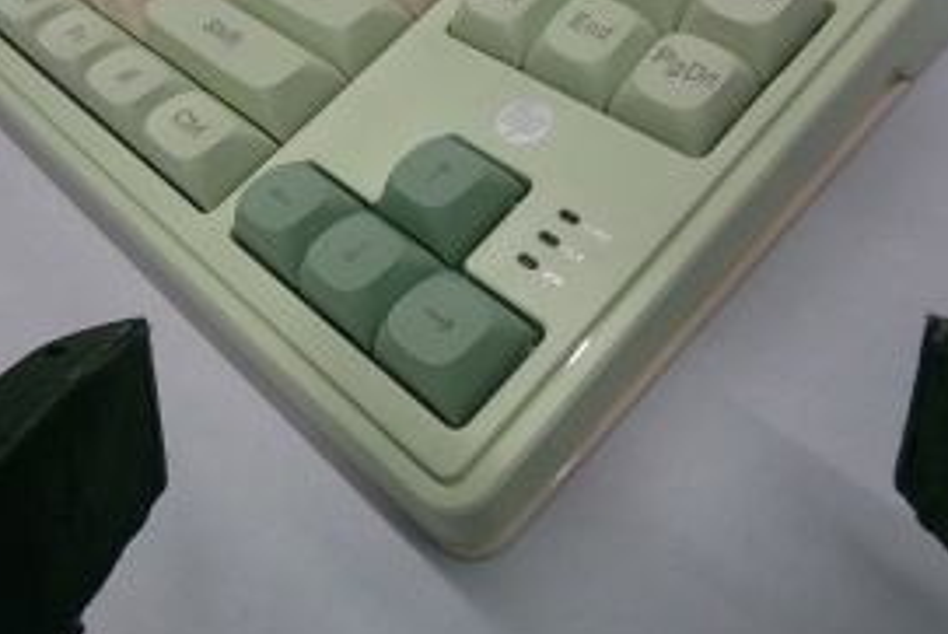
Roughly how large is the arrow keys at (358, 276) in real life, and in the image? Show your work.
Actual size ≈ 1.7 cm
Endpoints: (324, 314), (397, 234)
Size in pixels = √((397 − 324)² + (314 − 234)²) = 108 px
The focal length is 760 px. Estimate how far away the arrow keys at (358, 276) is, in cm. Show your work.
Depth = focal length × actual size ÷ size in pixels = 760 × 1.7 ÷ 108 = 12.0 cm
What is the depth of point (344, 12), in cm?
14.8
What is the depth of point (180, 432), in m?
0.14
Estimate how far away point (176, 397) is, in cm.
14.3
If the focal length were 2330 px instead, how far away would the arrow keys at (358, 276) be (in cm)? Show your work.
Depth = focal length × actual size ÷ size in pixels = 2330 × 1.7 ÷ 108 = 36.7 cm
